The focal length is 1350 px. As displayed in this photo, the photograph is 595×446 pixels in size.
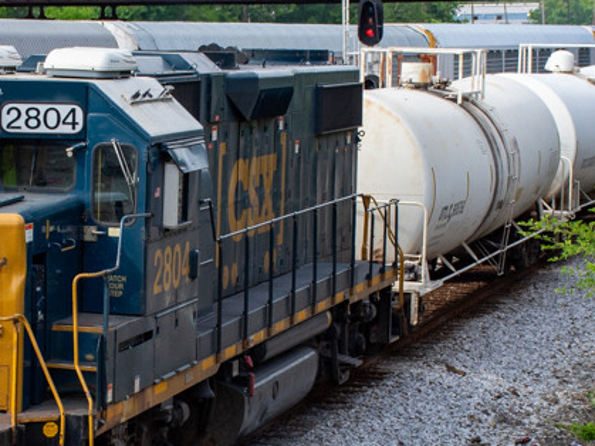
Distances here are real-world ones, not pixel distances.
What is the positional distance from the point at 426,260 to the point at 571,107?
21.5 ft

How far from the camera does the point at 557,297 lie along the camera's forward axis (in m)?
19.8

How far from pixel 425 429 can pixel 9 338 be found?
5.54 meters

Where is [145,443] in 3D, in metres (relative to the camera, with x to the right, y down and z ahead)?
(-1.12, 1.63, 9.86)

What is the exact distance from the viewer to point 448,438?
12578mm

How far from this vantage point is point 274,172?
41.5 feet

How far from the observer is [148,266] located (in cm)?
927

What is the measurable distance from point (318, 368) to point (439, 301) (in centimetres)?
597

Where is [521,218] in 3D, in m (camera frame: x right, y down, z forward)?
(3.52, -0.07, 21.42)

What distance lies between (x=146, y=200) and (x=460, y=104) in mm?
9466

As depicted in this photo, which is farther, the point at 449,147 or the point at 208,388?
the point at 449,147

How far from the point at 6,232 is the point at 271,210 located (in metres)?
4.60

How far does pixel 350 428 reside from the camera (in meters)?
12.9

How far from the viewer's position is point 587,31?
4970 centimetres

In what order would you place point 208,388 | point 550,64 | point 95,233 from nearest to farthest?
point 95,233
point 208,388
point 550,64

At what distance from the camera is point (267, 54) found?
46.1 feet

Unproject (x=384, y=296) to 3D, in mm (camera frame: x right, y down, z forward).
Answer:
(997, 845, 15578)

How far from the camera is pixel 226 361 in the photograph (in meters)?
11.2

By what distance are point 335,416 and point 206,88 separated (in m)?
3.95

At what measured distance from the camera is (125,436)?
935cm

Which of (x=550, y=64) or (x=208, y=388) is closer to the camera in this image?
(x=208, y=388)

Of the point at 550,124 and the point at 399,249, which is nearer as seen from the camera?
the point at 399,249

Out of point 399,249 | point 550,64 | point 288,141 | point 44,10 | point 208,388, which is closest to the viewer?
point 208,388
